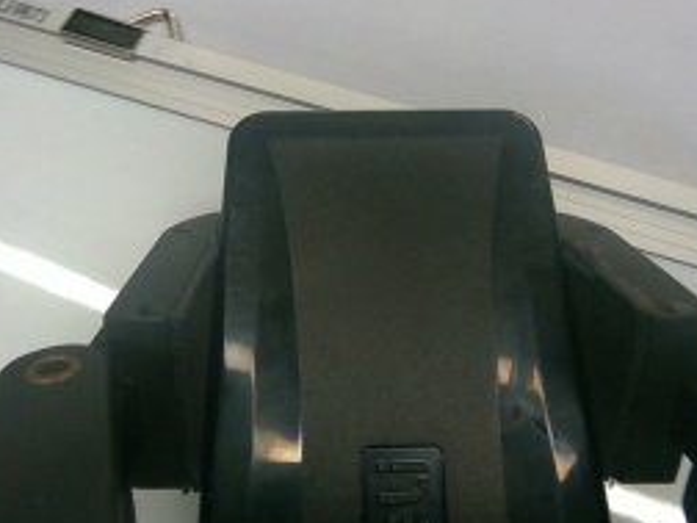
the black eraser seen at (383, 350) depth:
77 millimetres
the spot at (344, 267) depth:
82 millimetres
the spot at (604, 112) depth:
147 millimetres
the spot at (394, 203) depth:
86 millimetres
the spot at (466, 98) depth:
147 millimetres
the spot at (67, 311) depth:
113 millimetres
